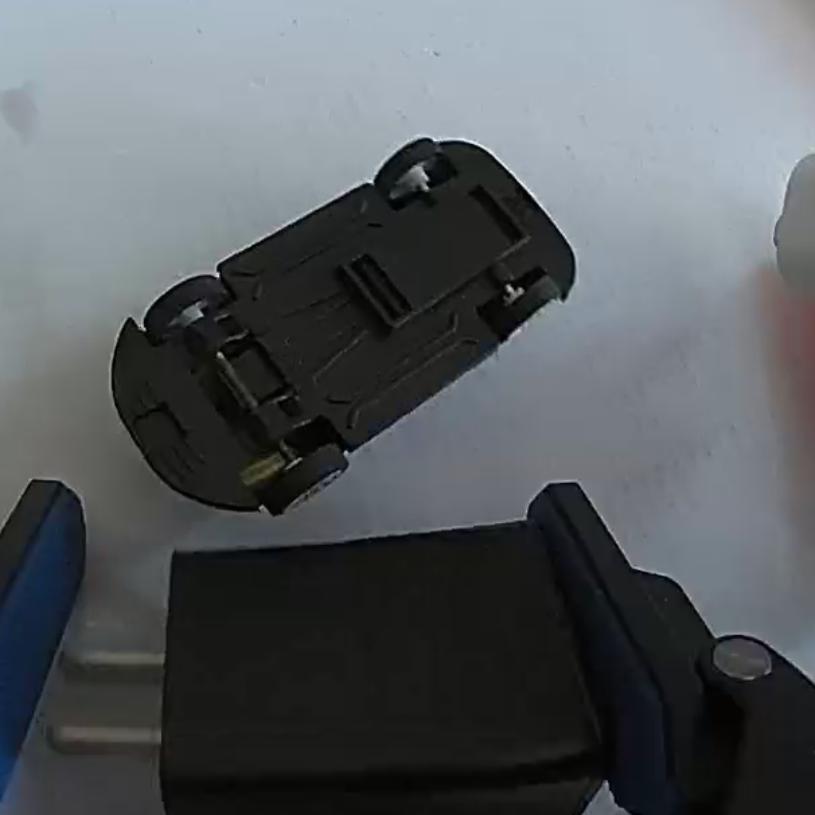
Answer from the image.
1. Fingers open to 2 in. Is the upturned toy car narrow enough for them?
yes
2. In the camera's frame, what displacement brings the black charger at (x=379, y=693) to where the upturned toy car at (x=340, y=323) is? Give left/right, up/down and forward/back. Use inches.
left by 0.1 in; up by 1.7 in; forward by 1.2 in
